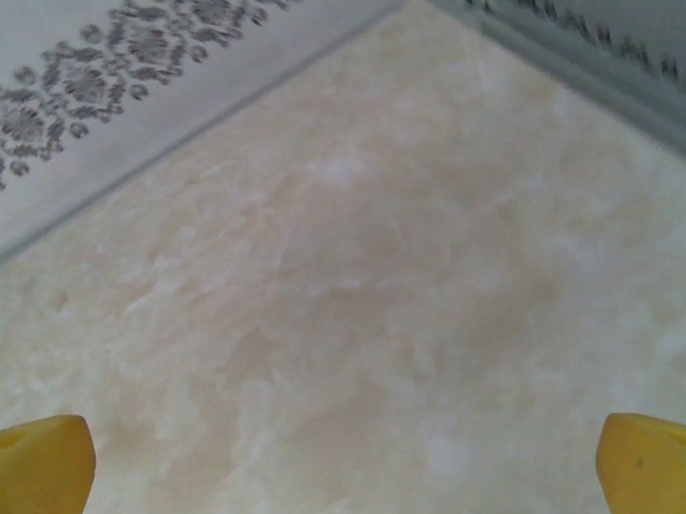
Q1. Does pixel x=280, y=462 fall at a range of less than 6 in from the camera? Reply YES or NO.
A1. NO

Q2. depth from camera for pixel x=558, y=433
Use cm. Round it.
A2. about 22 cm

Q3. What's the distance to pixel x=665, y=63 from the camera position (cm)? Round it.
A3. about 34 cm

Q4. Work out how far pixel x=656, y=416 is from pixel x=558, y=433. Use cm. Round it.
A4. about 4 cm

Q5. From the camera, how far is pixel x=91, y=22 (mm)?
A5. about 381 mm

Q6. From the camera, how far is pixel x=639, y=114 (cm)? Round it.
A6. about 30 cm

